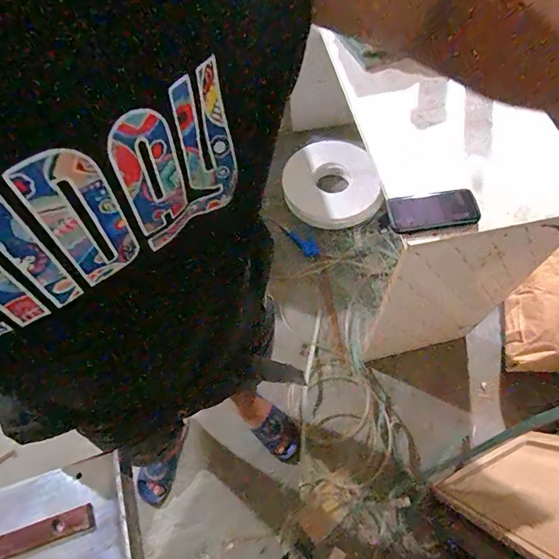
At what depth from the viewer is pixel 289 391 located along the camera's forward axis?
54.72 inches

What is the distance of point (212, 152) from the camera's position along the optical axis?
28.4 cm

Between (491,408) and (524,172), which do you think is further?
(491,408)

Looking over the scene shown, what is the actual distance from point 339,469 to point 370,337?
483mm

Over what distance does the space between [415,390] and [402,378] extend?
0.205 feet

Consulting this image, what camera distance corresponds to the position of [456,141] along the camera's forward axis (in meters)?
0.863

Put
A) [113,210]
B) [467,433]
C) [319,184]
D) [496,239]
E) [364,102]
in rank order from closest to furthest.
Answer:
1. [113,210]
2. [496,239]
3. [364,102]
4. [467,433]
5. [319,184]

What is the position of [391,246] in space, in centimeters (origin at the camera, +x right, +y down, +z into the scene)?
(46.8, -13.5, 165.0)

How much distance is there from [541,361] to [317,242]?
3.096 feet

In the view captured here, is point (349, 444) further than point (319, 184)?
No

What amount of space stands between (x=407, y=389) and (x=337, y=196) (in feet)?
2.874

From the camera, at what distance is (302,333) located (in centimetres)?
151.3

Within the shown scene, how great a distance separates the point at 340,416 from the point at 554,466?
63.6cm

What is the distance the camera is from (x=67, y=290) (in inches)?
10.60

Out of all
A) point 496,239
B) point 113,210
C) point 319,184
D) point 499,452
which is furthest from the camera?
point 319,184

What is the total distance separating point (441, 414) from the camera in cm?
132.2

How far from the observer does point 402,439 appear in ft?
4.228

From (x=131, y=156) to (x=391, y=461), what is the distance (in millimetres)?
1288

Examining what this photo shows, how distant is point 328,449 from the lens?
4.185ft

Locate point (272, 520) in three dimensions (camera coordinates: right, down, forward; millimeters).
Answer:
(-17, 740, 1200)

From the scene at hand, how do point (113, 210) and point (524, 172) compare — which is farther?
point (524, 172)

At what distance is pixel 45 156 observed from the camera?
0.675ft

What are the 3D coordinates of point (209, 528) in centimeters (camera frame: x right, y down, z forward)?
(-20.6, 74.6, 118.9)
